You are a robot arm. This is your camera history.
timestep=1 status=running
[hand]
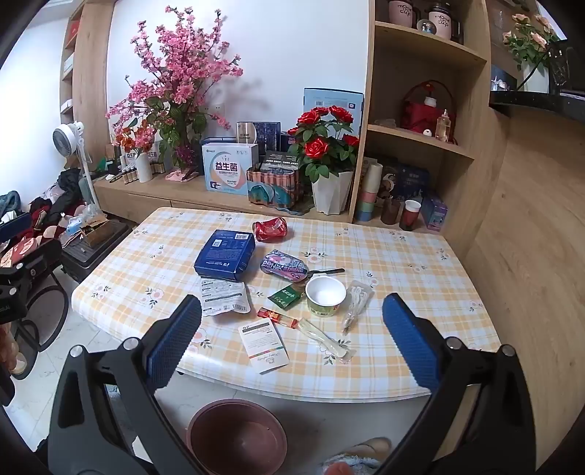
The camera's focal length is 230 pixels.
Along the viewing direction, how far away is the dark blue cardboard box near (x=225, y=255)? About 21.9 inches
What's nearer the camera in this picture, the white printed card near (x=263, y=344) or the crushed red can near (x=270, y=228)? The white printed card
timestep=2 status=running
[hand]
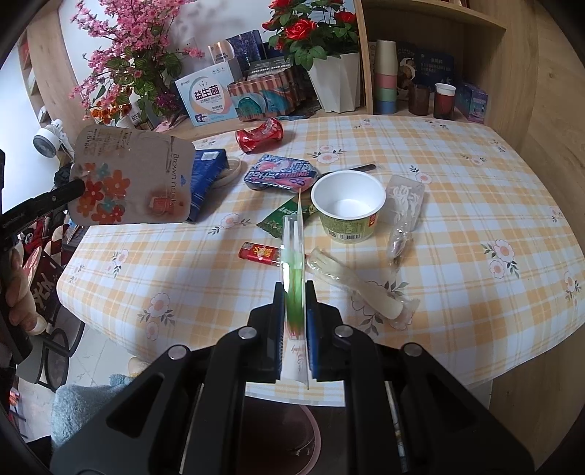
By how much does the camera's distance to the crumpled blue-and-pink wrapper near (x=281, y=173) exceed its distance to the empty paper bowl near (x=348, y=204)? About 2.4 inches
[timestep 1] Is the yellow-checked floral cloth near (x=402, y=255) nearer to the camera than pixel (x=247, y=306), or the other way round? Pixel (x=247, y=306)
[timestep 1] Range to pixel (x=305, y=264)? About 23.4 inches
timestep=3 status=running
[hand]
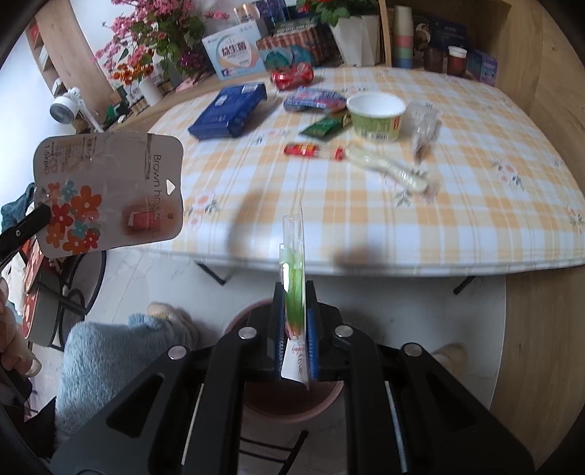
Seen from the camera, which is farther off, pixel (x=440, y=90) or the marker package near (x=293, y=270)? Pixel (x=440, y=90)
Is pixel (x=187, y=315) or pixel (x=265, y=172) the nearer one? Pixel (x=265, y=172)
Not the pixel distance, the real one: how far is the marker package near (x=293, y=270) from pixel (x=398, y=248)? About 5.6 inches
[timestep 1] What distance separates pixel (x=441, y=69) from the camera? About 25.1 inches
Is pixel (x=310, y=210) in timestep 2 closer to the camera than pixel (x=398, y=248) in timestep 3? No
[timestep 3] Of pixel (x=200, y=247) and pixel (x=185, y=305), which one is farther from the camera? Pixel (x=185, y=305)
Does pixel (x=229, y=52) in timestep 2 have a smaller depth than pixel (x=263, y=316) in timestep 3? No
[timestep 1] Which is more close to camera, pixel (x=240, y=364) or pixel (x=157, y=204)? Pixel (x=240, y=364)
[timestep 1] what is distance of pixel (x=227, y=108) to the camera About 43.7 inches
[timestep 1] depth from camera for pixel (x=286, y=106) About 40.4 inches
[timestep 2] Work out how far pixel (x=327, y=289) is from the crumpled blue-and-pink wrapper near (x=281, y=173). About 8.1 inches
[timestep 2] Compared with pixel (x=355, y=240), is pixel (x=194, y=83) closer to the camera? No
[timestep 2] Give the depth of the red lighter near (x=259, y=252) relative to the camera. About 10.8 inches
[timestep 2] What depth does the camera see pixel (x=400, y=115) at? About 21.8 inches
